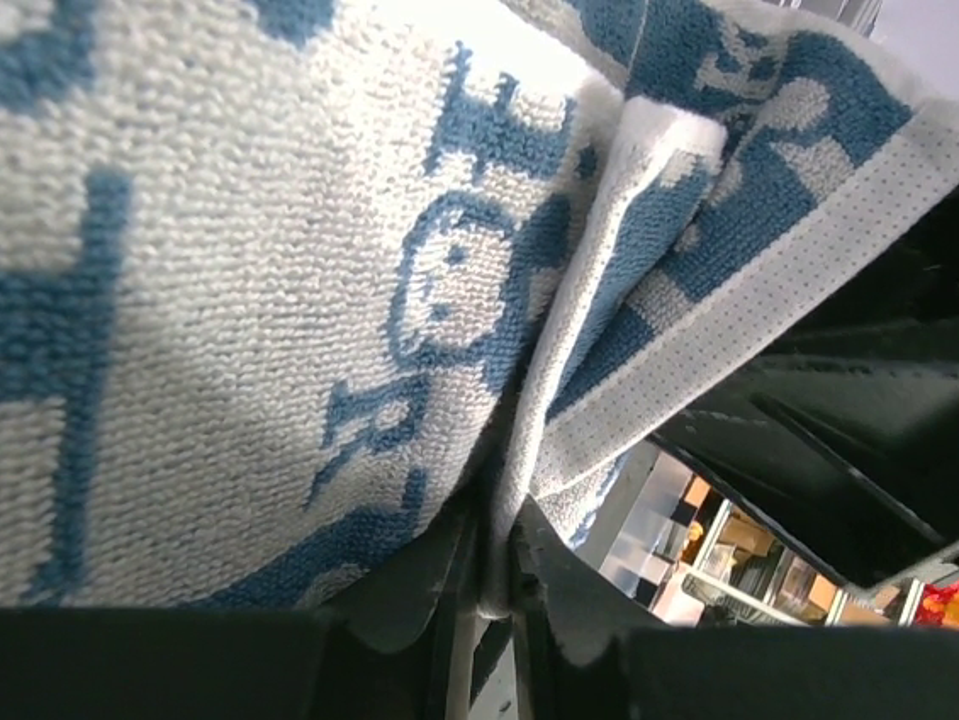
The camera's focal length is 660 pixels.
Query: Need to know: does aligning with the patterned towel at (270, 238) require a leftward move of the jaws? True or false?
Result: true
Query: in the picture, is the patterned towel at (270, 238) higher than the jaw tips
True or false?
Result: true
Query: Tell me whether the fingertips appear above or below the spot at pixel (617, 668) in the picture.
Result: above
